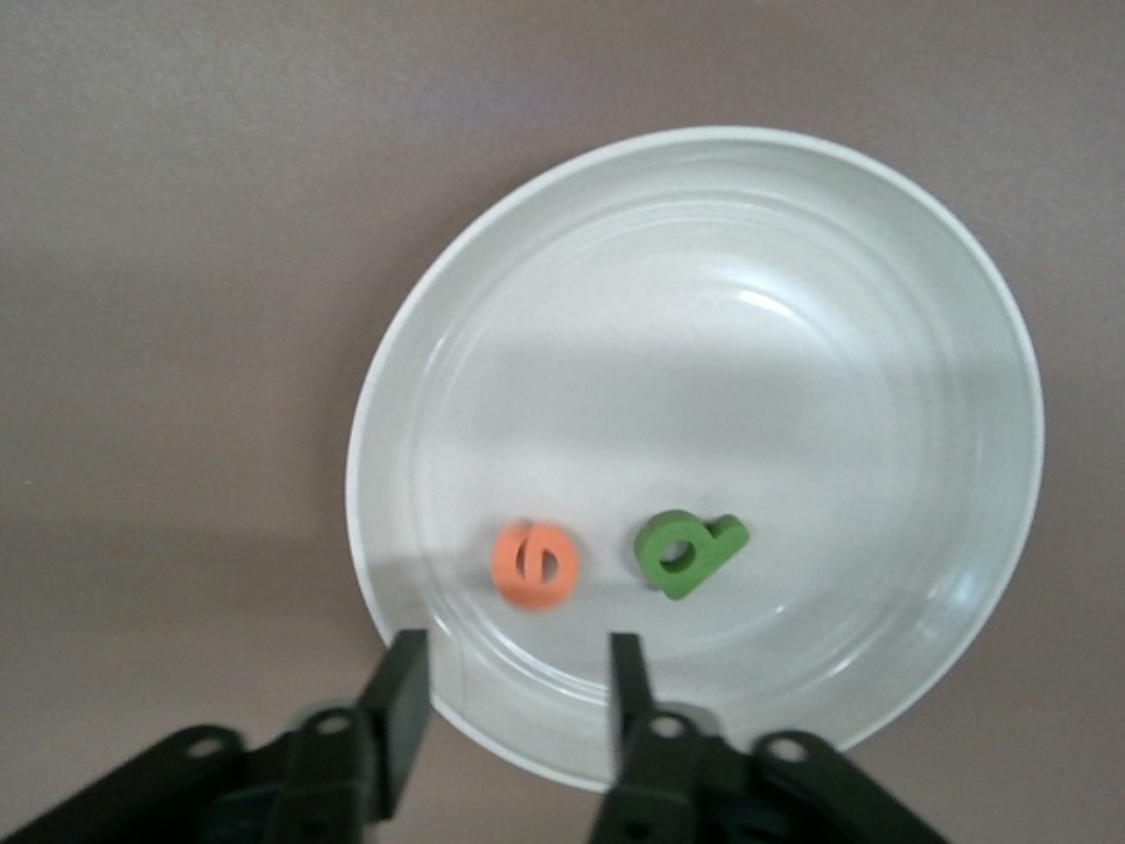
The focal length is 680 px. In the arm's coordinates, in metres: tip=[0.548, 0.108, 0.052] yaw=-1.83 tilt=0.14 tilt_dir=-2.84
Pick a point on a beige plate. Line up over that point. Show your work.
Beige plate: at (844, 352)
Going straight down, the gripper lands at: (518, 584)
Offset right in the image ≈ 0.099 m
Offset up in the image ≈ 0.069 m
Image right, in the arm's axes = (cos(yaw), sin(yaw)) = (cos(-1.83), sin(-1.83)) = (-0.256, -0.967)
Image up, in the arm's axes = (-sin(yaw), cos(yaw)) = (0.967, -0.256)
Move = offset right × image right + offset up × image up = 0.099 × (-0.256, -0.967) + 0.069 × (0.967, -0.256) = (0.041, -0.113) m
New position = tip + move = (0.548, 0.108) + (0.041, -0.113) = (0.589, -0.005) m
Length of the move = √(0.041² + (-0.113)²) = 0.120 m
Lined up to begin with (within 0.02 m)? 0.120 ≥ 0.02, so no
